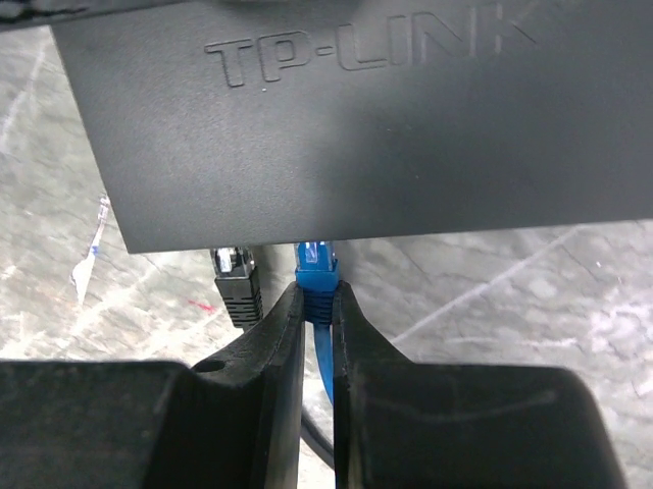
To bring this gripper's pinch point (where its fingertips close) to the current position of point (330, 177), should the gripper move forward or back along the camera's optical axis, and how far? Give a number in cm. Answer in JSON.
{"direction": "back", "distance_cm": 4.3}

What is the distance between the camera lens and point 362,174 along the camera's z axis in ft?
0.342

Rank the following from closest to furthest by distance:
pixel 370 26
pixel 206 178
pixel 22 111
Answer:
1. pixel 370 26
2. pixel 206 178
3. pixel 22 111

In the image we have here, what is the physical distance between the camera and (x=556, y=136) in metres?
0.094

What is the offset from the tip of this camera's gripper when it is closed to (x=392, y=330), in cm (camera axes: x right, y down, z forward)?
(2.8, 1.6, 0.6)

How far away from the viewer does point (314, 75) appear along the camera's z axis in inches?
3.78

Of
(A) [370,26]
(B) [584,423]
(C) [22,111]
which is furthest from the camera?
(C) [22,111]

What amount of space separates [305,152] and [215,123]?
25 mm

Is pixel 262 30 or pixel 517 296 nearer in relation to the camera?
pixel 262 30

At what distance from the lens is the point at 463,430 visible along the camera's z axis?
31 mm

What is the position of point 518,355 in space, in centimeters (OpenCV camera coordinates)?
(7.1, 4.3, 15.3)

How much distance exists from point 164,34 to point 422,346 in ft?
0.437

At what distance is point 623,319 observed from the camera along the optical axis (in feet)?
0.463

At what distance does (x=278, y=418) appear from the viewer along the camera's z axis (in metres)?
0.062

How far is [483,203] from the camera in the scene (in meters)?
0.103

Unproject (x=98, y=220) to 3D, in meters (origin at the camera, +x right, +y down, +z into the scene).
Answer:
(-0.090, -0.008, 0.153)

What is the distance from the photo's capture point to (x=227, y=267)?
0.451ft

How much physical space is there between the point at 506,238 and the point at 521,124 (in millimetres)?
51

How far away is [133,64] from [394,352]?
0.311 feet

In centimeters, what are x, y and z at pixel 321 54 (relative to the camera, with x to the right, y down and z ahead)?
(-0.3, -4.4, 9.4)

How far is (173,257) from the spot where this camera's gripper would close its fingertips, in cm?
5.8

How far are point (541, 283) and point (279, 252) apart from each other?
0.308ft

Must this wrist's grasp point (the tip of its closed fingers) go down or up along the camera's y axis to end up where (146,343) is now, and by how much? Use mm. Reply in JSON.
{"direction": "down", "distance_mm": 26}

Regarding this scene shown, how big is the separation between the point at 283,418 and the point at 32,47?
0.471 ft

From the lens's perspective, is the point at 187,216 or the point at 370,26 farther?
the point at 187,216

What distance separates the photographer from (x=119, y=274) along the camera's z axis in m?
0.162

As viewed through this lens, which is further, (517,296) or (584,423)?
(517,296)
